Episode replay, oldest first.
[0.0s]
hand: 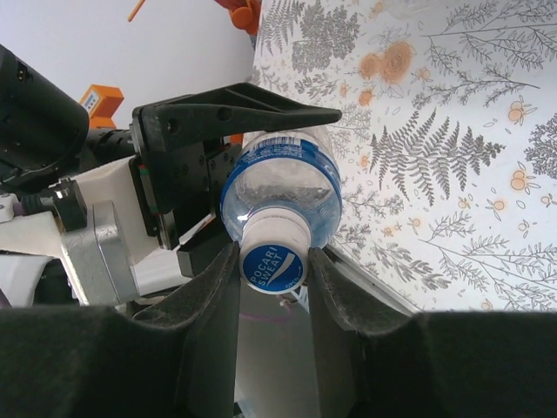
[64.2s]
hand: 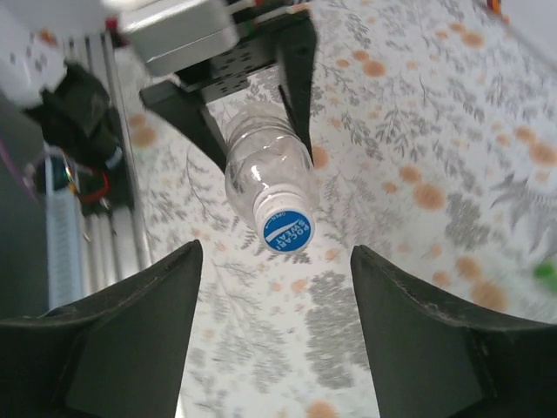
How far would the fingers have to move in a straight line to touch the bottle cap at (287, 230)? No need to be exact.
27 mm
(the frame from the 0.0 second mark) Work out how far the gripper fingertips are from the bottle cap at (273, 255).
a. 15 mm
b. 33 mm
a. 15 mm
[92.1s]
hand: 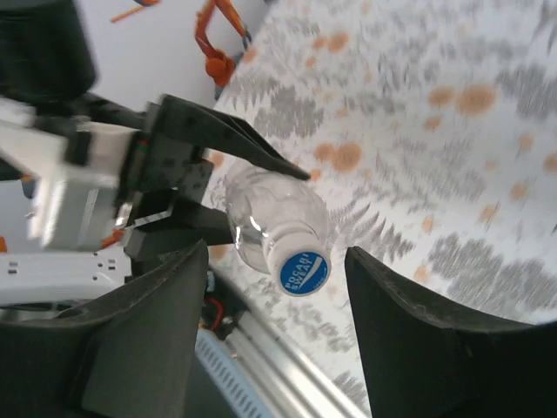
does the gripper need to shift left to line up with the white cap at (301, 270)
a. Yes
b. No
b. No
